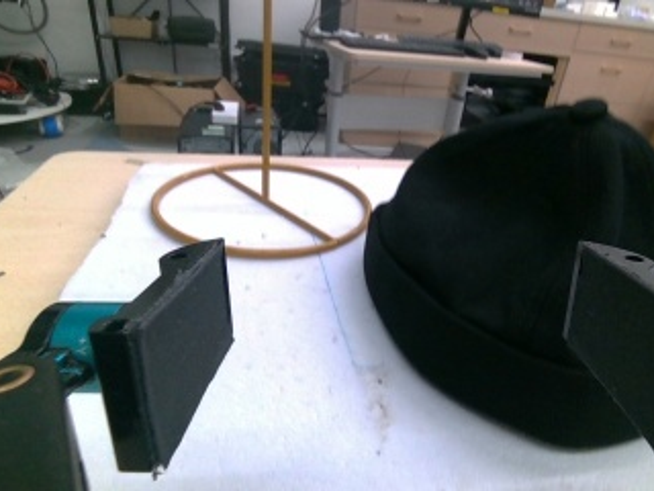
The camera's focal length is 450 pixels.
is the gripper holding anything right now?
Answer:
No, the jaws are open and nothing is gripped between them.
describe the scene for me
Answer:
Open gripper jaws over a table with a white covering, with a black hat and a brown round wire stand on it, and a cluttered lab or workshop behind.
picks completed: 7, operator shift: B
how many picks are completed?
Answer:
7 picks
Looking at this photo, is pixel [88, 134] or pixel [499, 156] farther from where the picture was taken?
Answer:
pixel [88, 134]
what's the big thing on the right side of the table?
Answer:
A black brimless hat
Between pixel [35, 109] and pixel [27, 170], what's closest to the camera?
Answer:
pixel [27, 170]
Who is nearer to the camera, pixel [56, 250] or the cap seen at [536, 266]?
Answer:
cap seen at [536, 266]
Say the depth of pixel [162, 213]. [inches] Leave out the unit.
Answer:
12.5
